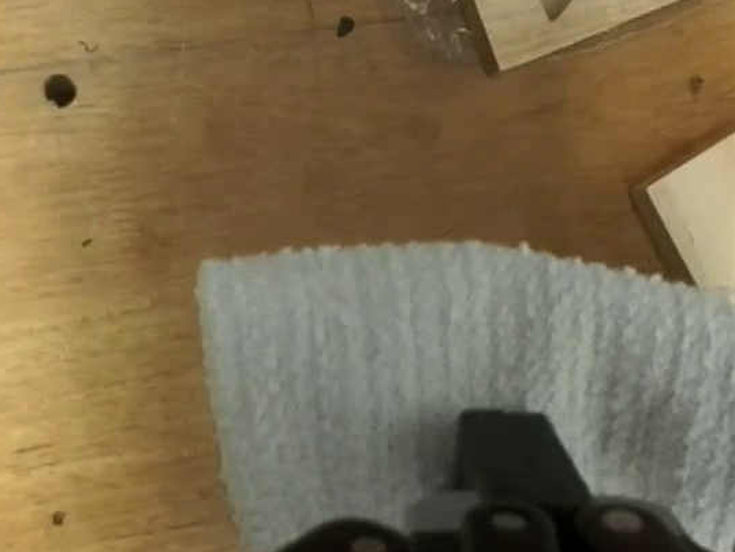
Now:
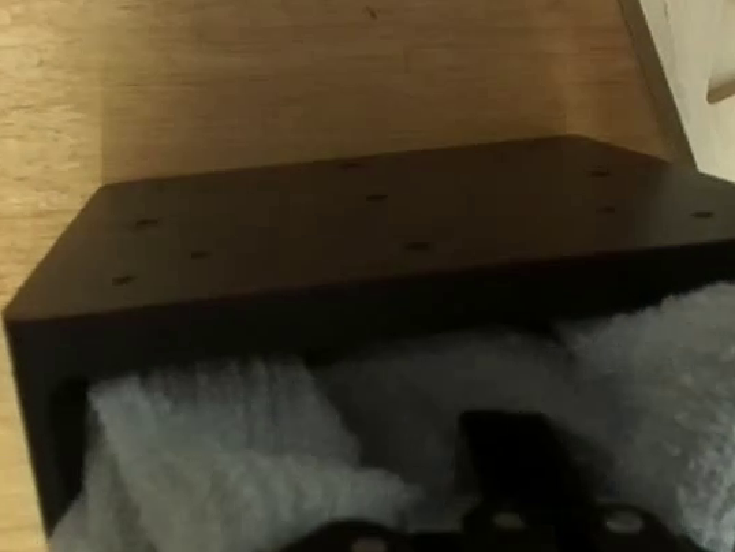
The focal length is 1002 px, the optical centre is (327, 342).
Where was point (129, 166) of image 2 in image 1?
hidden
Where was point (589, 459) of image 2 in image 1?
moved
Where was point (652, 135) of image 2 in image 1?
hidden
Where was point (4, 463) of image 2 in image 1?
out of view
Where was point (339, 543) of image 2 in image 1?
on the gripper
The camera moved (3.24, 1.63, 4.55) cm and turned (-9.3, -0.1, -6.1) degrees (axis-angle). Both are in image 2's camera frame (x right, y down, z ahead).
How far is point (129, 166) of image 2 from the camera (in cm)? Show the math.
Same point in image 1: hidden, so can't triangulate
Depth by eye ≈ 27.7 cm
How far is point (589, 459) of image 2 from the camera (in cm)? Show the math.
Same point in image 1: it moved, so can't triangulate
Depth by eye ≈ 15.3 cm
